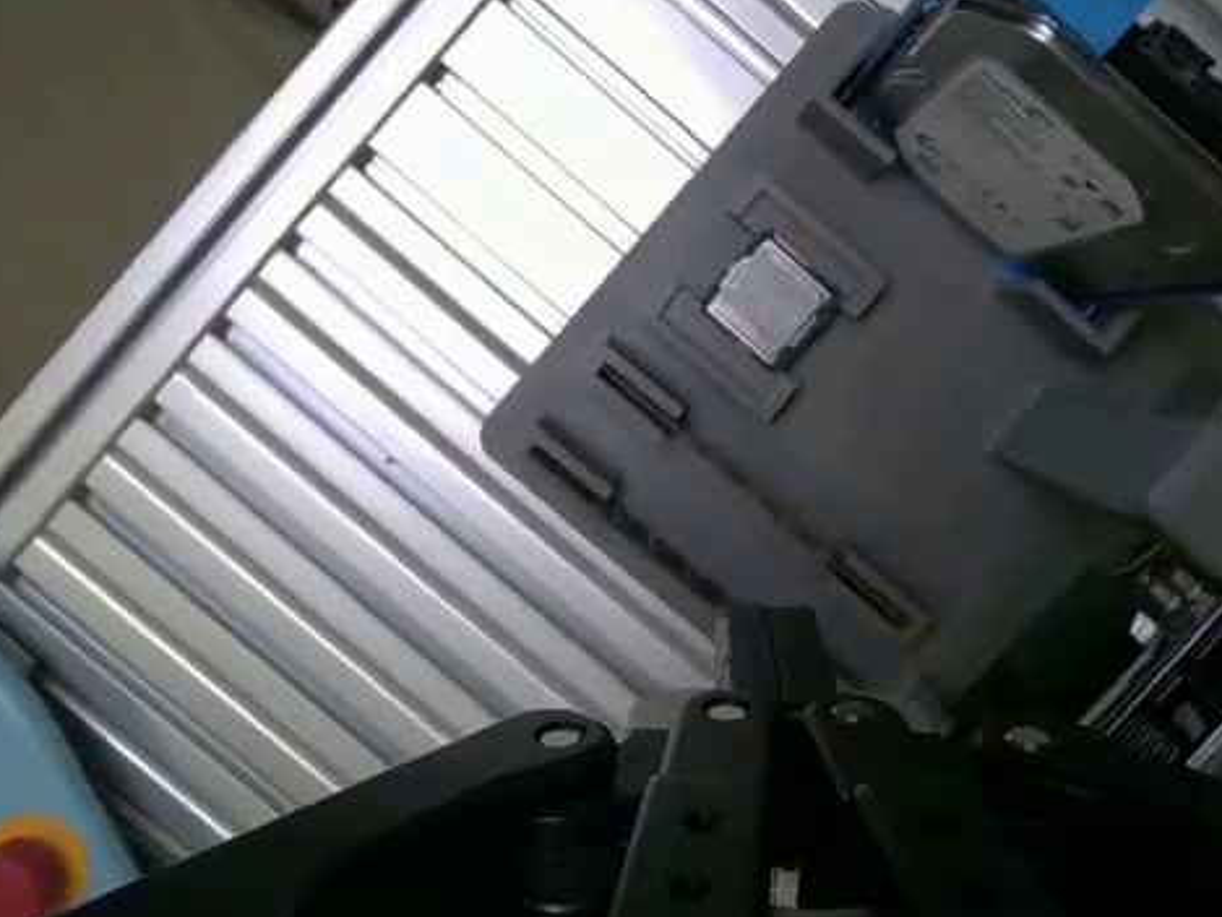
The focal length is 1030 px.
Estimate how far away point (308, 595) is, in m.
0.373
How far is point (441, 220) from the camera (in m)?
0.368
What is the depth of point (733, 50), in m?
0.364
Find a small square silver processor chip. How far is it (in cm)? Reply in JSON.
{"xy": [769, 300], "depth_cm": 34.8}
